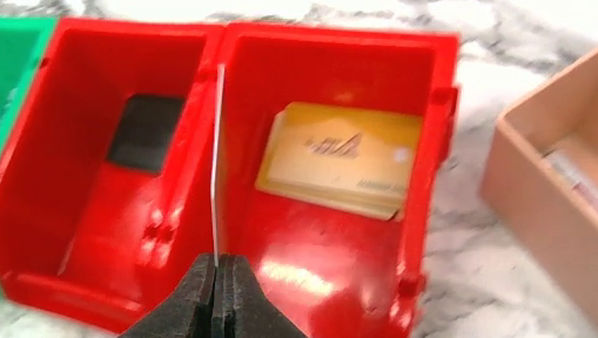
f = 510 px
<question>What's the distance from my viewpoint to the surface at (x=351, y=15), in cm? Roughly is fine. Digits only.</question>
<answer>36</answer>
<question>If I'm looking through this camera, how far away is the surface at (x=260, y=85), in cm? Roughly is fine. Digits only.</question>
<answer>31</answer>
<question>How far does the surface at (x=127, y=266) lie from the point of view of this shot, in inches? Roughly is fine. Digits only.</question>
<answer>13</answer>
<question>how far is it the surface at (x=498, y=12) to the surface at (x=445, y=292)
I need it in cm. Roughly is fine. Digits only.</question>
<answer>18</answer>
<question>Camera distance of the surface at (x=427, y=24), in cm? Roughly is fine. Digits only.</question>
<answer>35</answer>
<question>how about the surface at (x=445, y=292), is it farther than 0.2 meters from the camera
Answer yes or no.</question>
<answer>yes</answer>
